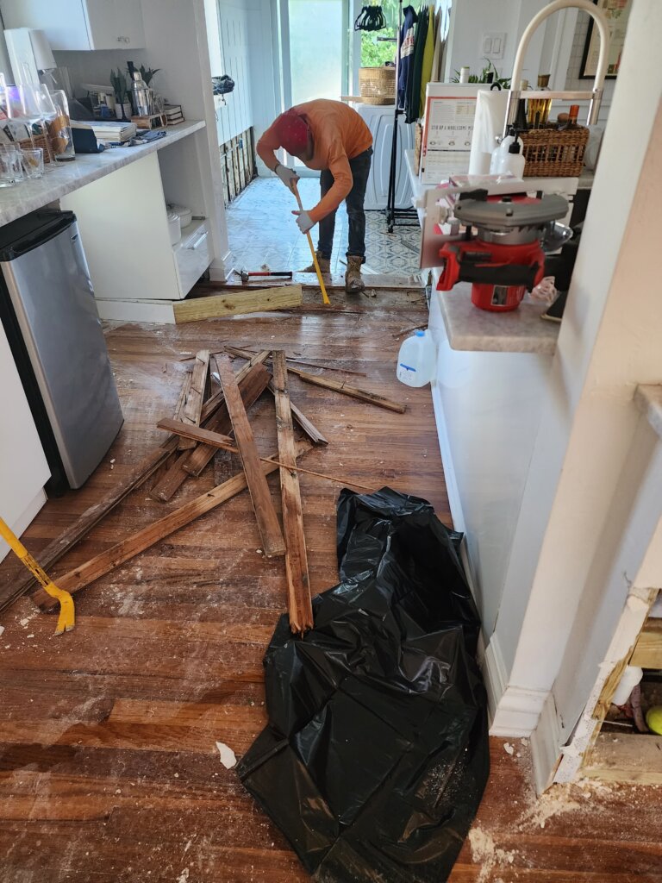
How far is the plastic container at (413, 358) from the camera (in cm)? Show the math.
Edge pixels: (416, 330), (416, 388)
Actual span ~ 27.2 cm
Span in the image = 388 - 330 = 58 px
Focal length ~ 570 px
Distance = focal length * actual span / span in the image = 570 * 27.2 / 58 = 267.3 cm
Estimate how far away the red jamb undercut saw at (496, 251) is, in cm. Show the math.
Edge pixels: (445, 242), (567, 241)
Actual span ~ 20.1 cm
Span in the image = sqrt((567 - 445)**2 + (242 - 241)**2) = 122 px
Distance = focal length * actual span / span in the image = 570 * 20.1 / 122 = 93.9 cm
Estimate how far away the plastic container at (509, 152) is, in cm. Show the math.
Edge pixels: (510, 126), (510, 176)
Actual span ~ 12.8 cm
Span in the image = 176 - 126 = 50 px
Distance = focal length * actual span / span in the image = 570 * 12.8 / 50 = 145.9 cm
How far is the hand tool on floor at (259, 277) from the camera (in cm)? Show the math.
Edge pixels: (234, 274), (292, 275)
Actual span ~ 39.7 cm
Span in the image = sqrt((292 - 234)**2 + (275 - 274)**2) = 58 px
Distance = focal length * actual span / span in the image = 570 * 39.7 / 58 = 390.2 cm
